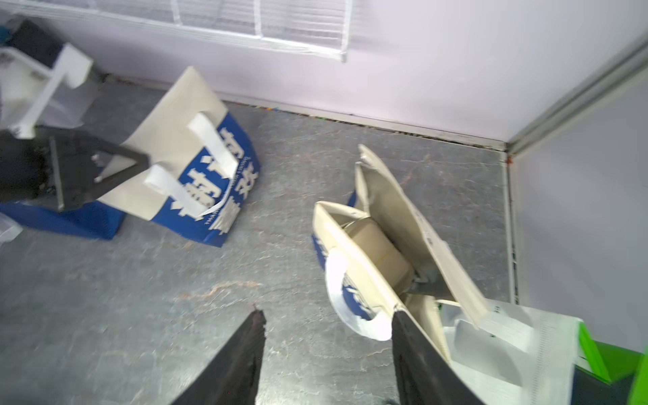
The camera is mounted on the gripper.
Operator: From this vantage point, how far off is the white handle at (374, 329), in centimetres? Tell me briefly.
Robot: Close to 29.0 cm.
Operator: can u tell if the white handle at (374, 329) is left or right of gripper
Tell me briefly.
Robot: Right, that's it.
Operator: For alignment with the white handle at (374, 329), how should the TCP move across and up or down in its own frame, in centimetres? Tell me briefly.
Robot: Shift 6.1 cm right and 18.3 cm down.
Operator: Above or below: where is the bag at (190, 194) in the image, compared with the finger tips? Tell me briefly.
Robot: In the image, the bag at (190, 194) is above the finger tips.
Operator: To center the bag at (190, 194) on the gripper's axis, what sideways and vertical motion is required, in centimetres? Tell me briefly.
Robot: Move the gripper 21.1 cm left and 6.5 cm down.
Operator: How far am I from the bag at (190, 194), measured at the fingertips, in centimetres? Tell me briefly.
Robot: Approximately 33.3 cm.
